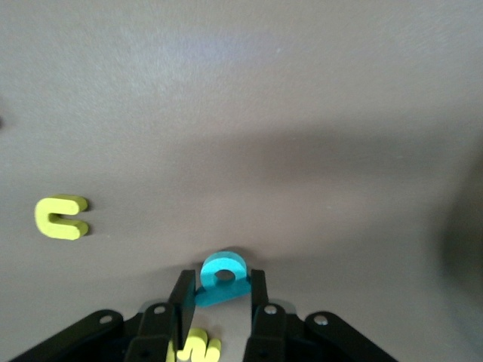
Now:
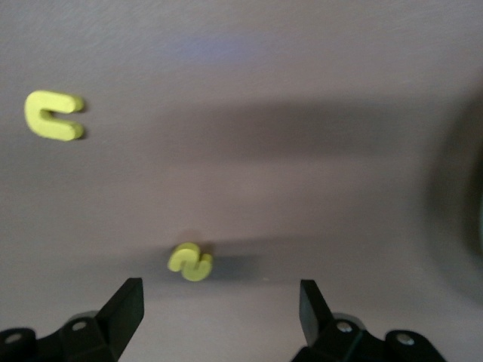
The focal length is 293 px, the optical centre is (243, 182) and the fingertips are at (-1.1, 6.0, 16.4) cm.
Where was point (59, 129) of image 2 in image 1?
[66, 229]
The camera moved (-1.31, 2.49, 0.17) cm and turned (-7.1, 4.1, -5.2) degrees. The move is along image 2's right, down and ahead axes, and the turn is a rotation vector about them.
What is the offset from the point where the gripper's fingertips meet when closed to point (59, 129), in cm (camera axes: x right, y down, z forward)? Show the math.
In image 1: (66, 229)
Lens distortion: small
With the camera's turn undone = (66, 229) rotated by (7.1, -4.1, 5.2) degrees = (36, 176)
Parallax in y = 176 - 129 = 47 px
Pixels from centre = 176 - 182 = -6 px
Depth = (focal length * move down - pixels from centre * move ahead) / parallax = (293 * 2.49 - (-6) * 0.17) / 47 = (729.57 - (-1.02)) / 47 = 730.59 / 47 = 15.5 cm
Right of the camera = (x - centre x) * depth / focal length = (59 - 243) * 15.5 / 293 = -9.7 cm
Down from the camera = (y - centre y) * depth / focal length = (129 - 182) * 15.5 / 293 = -2.8 cm
Offset = (right, down, depth) - fingertips = (-9.7, -2.8, 15.5) - (-1.1, 6.0, 16.4) = (-8.6, -8.8, -0.9) cm
Would closing now pinch that exact spot? no
